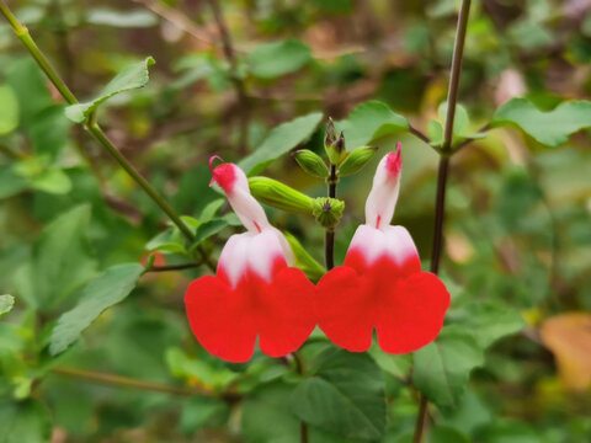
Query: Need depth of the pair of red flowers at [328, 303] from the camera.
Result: 13.2 cm.
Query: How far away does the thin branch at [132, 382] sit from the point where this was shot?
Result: 20.7 cm.
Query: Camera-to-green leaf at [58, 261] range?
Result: 18.9 cm.
